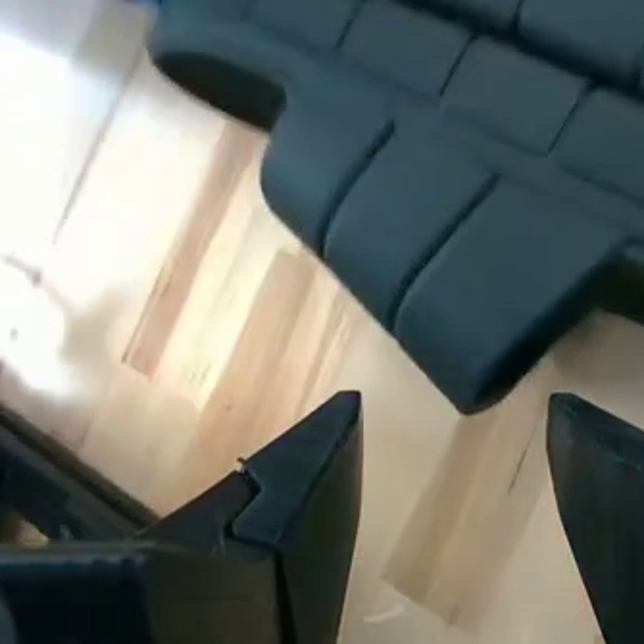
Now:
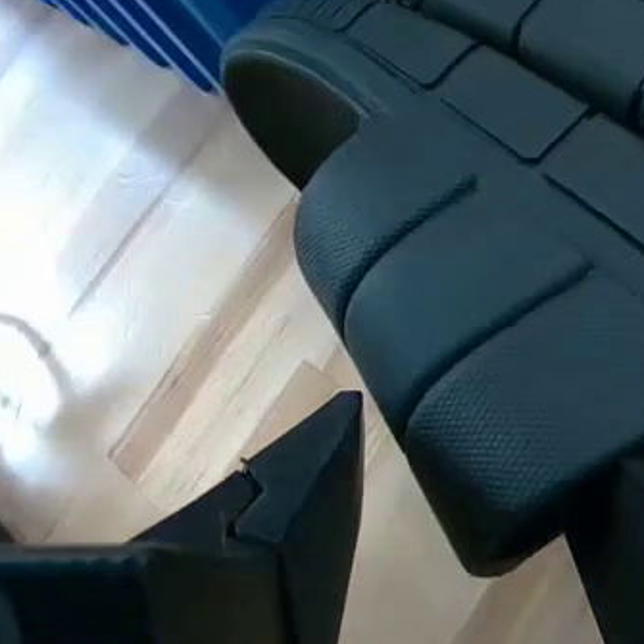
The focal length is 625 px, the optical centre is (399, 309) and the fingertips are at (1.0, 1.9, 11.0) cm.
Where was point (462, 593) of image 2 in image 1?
[441, 423]
